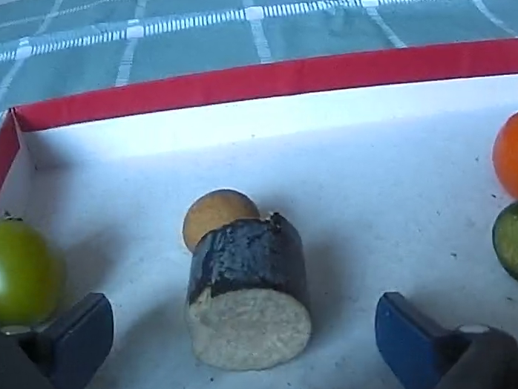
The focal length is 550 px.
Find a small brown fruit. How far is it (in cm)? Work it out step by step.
Position in the image: (225, 206)
Endpoints: (182, 231), (248, 197)
Size in the image = sqrt((248 - 182)^2 + (231 - 197)^2) = 74 px
Actual size: about 2.4 cm
Distance = focal length * actual size / size in the image = 550 * 2.4 / 74 = 17.8 cm
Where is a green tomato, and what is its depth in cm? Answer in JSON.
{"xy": [15, 273], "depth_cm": 15.9}
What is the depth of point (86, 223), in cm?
21.5
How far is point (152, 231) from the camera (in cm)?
20.9
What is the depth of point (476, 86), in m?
0.26
